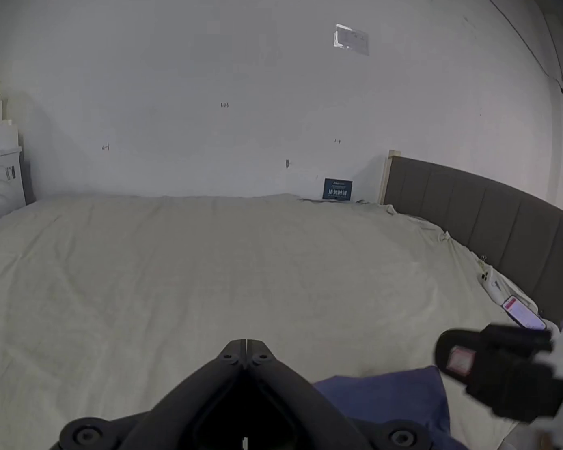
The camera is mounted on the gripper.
[INFO] the spot at pixel (302, 275) range from camera: 48.4 cm.
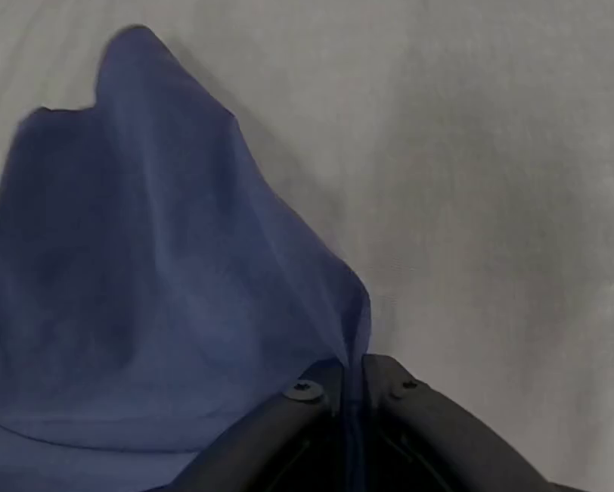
[INFO] the spot at pixel (519, 244) range from camera: 15.7 cm.
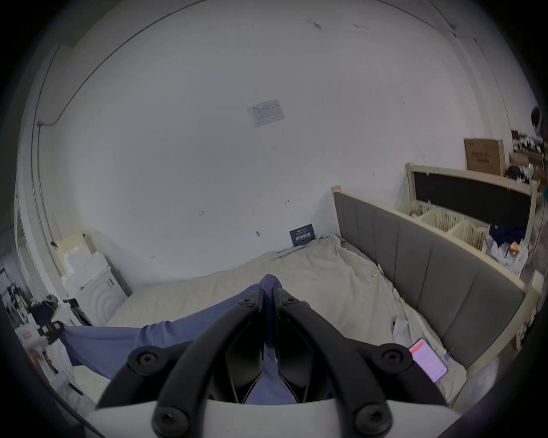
[INFO] the spot at pixel (371, 111) range from camera: 100.3 cm.
